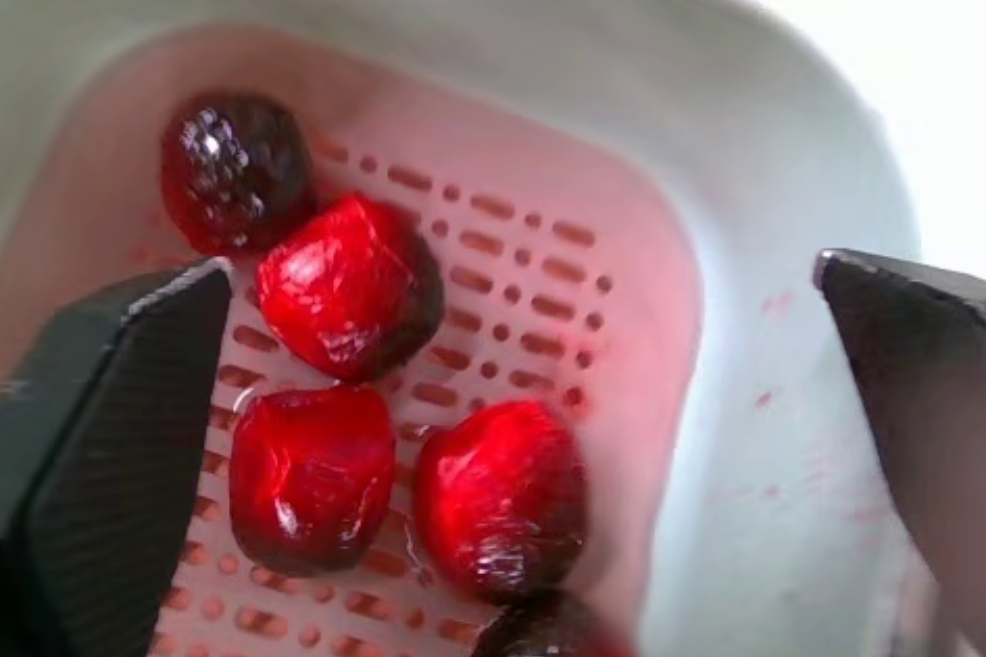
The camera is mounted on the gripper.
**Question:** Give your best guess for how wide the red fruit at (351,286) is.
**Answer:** 0.028 m

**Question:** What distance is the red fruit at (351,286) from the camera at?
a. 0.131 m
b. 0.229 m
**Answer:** a

